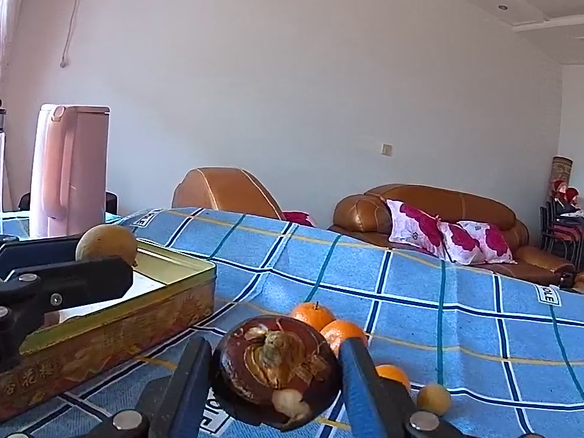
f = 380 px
Prompt: If a point cloud filter discards everything nearer than a cutoff distance, which of the pink kettle or the small yellow fruit @ (106, 239) could survive while the other is cut? Return JSON.
Response: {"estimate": "the pink kettle"}

Prompt: After rotating the image 360 degrees, does the dark brown fruit @ (276, 374) appear to the left of the small yellow fruit @ (106, 239)? Return JSON.
Response: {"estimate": "no"}

Prompt: Between the claim that the dark brown fruit @ (276, 374) is further left than the small yellow fruit @ (106, 239) and the claim that the small yellow fruit @ (106, 239) is further left than the dark brown fruit @ (276, 374), which is correct, the second claim or the first claim? Return JSON.
Response: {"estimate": "the second claim"}

Prompt: If the gripper always grabs whichever remaining object is closest to the camera, would it grab the pink kettle earlier than the dark brown fruit @ (276, 374)? Return JSON.
Response: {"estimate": "no"}

Prompt: Picture a shutter sliding up over the image from the bottom. Which gets covered first: the pink kettle or the small yellow fruit @ (106, 239)? Return JSON.
Response: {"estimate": "the small yellow fruit"}

Prompt: If the photo is rotated 90 degrees clockwise, which ends up farther right: the pink kettle or the dark brown fruit @ (276, 374)? Return JSON.
Response: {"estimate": "the pink kettle"}

